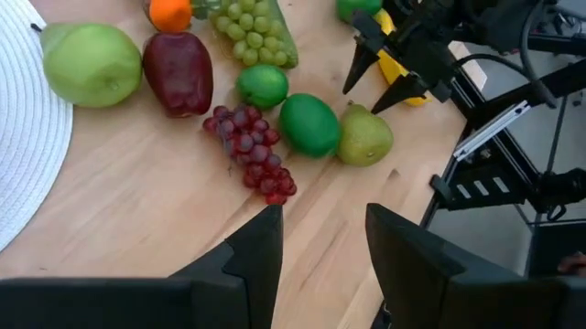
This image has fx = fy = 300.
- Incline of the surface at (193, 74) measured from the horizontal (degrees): 17 deg
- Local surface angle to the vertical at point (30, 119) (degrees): 88 deg
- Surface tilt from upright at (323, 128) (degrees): 84 deg
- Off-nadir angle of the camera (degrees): 33 deg
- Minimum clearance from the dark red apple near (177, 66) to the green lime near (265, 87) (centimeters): 4 centimeters
